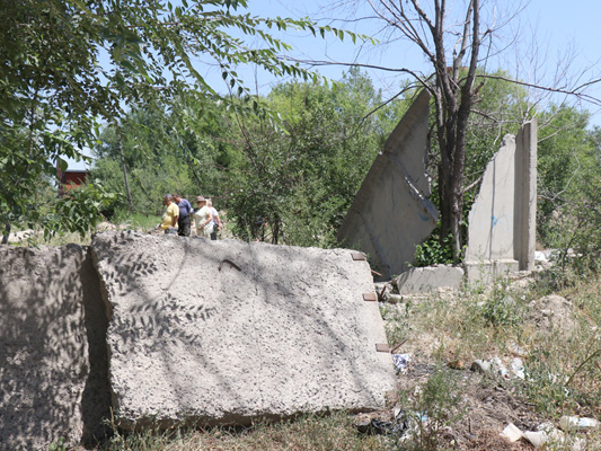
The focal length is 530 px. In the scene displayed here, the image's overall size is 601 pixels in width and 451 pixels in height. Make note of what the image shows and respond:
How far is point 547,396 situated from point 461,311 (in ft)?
7.08

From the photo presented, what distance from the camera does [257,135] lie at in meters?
10.4

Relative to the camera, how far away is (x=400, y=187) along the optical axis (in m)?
8.80

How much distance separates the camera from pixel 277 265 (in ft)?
12.8

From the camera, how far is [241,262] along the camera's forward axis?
3.77 meters

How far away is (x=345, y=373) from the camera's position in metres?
3.64

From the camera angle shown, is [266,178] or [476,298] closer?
[476,298]

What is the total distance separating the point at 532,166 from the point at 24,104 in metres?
7.98

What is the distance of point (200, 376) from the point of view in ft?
10.8

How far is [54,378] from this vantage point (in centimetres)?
323

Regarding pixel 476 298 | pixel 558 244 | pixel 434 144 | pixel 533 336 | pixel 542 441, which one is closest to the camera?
pixel 542 441

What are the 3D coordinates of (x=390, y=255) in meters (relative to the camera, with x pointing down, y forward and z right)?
(0.52, 9.09, 1.57)

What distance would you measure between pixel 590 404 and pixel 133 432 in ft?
9.99

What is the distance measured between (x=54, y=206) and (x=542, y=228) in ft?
43.3

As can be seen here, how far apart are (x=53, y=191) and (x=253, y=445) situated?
5.50 meters

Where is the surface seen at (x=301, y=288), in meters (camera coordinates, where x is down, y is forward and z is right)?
(0.46, 3.87, 0.01)

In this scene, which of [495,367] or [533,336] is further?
[533,336]

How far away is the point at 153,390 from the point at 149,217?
23.8 metres

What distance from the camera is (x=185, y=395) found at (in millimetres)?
3215

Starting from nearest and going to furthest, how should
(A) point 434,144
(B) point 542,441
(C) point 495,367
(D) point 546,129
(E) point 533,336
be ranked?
(B) point 542,441 → (C) point 495,367 → (E) point 533,336 → (A) point 434,144 → (D) point 546,129

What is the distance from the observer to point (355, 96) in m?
29.4

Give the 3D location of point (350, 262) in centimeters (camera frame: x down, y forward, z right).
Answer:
(29, 418, 40)

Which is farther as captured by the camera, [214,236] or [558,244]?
[214,236]
